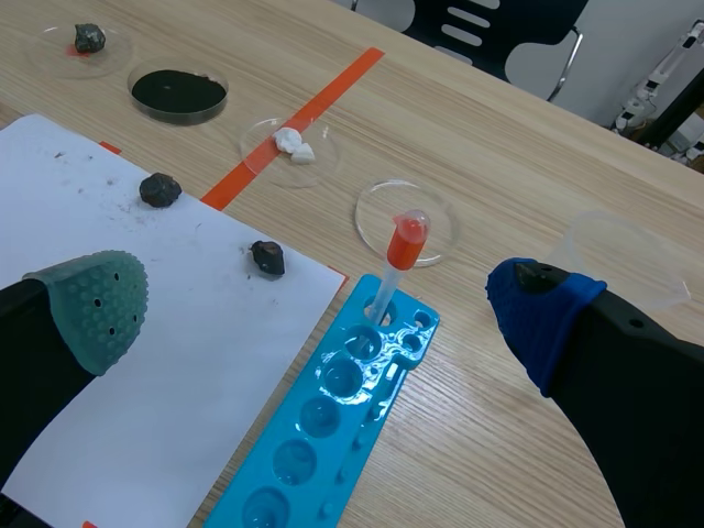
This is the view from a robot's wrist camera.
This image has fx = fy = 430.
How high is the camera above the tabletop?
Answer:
The camera is at 27.5 centimeters.
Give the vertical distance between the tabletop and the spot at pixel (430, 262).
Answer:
Its height is 0.0 centimeters.
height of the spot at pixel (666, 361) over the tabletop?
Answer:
Its height is 22.3 centimeters.
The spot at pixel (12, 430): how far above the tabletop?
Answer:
Its height is 18.5 centimeters.
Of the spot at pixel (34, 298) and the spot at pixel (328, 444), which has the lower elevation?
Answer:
It's the spot at pixel (328, 444).
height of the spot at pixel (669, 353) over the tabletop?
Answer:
Its height is 22.4 centimeters.
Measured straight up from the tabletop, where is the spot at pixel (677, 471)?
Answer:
It's 21.6 centimeters up.
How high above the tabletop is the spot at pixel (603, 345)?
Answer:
Its height is 21.2 centimeters.
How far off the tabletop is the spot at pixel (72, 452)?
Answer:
Its height is 0.0 centimeters.
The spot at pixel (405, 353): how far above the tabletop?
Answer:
Its height is 7.2 centimeters.
